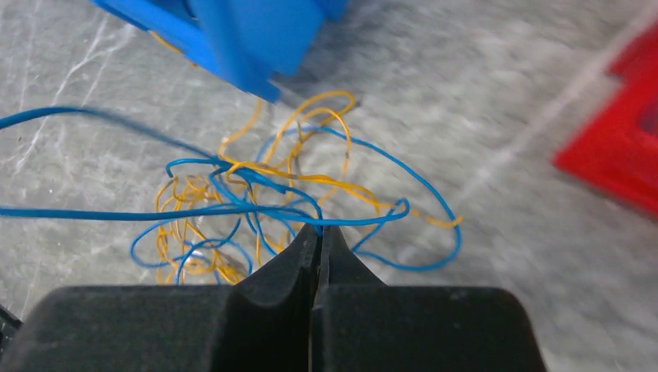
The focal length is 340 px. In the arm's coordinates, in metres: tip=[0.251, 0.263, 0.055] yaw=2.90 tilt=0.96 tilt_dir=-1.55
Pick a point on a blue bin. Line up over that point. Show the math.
Blue bin: pixel (245, 38)
Where the gripper would land: (351, 220)
Error right in the picture ≈ -0.027 m
Error up in the picture ≈ 0.081 m
Picture right, in the arm's axes = (cos(yaw), sin(yaw)) = (cos(2.90), sin(2.90)) = (-0.971, 0.239)
Picture up, in the arm's axes = (-sin(yaw), cos(yaw)) = (-0.239, -0.971)
Move = error right · picture right + error up · picture up = -0.027 · (-0.971, 0.239) + 0.081 · (-0.239, -0.971) = (0.007, -0.085) m
Target = tip + move = (0.251, 0.263) + (0.007, -0.085) = (0.258, 0.178) m
Distance to move = √(0.007² + (-0.085)²) = 0.085 m
Lined up to begin with (within 0.02 m)? 0.085 ≥ 0.02, so no
